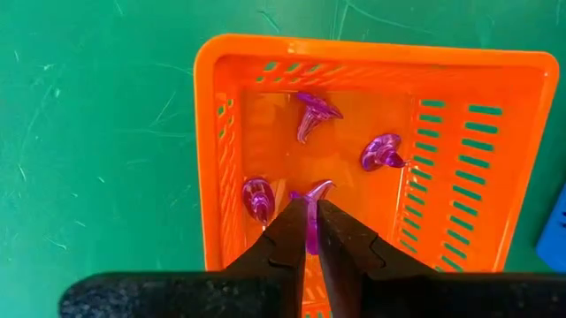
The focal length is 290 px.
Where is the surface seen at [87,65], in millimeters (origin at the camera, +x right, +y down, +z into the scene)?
(-76, -37, 109)

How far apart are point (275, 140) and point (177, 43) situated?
56 mm

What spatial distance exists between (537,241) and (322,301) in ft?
0.527

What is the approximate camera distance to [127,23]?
10.8cm

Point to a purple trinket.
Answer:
(311, 208)

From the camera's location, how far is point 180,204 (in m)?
0.134

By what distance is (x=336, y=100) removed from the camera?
13.1cm

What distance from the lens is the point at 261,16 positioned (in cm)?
11.7

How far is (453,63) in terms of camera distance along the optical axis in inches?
3.11

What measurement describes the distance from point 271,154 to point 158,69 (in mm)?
59

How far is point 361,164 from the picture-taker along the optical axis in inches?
5.67

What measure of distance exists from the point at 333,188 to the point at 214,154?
8.7cm

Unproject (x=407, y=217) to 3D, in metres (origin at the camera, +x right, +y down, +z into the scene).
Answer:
(0.064, 0.030, 0.151)

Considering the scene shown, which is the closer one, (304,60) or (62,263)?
(304,60)

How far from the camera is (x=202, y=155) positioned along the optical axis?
0.069 m

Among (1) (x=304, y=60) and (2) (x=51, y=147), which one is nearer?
(1) (x=304, y=60)

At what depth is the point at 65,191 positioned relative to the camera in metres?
0.121

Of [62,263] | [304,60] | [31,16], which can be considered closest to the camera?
[304,60]
